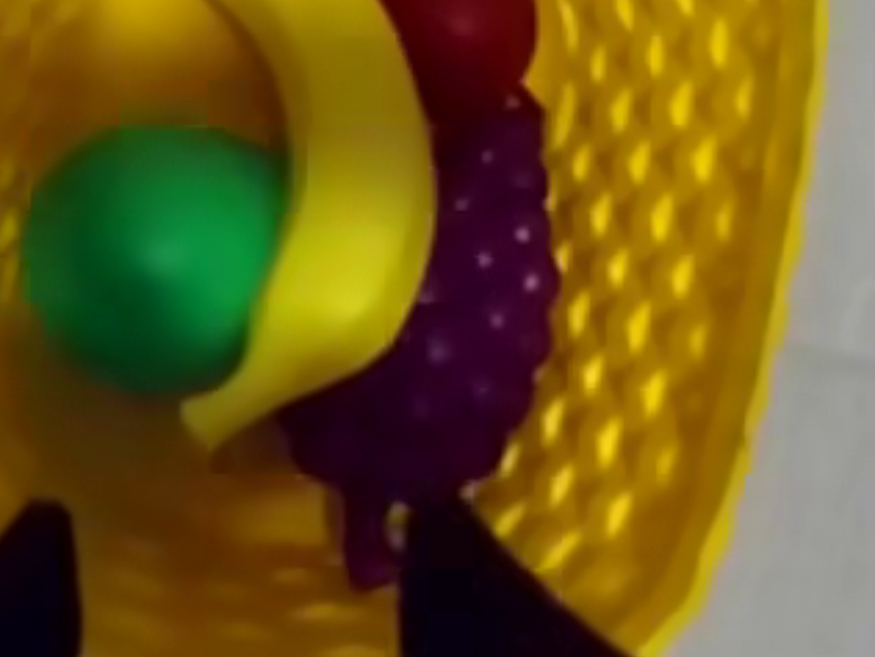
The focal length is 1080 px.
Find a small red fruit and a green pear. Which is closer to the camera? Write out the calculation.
Small red fruit: at (458, 18), depth ≈ 25.2 cm
Green pear: at (137, 264), depth ≈ 22.2 cm
Compare the depths: 22.2 < 25.2
Closer to the camera: green pear
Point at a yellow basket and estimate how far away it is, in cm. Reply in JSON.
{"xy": [718, 187], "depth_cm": 23.6}
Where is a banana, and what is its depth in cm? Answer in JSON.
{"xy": [325, 131], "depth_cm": 22.6}
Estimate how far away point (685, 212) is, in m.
0.245
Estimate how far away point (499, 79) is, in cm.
25.8
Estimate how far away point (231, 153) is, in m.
0.230
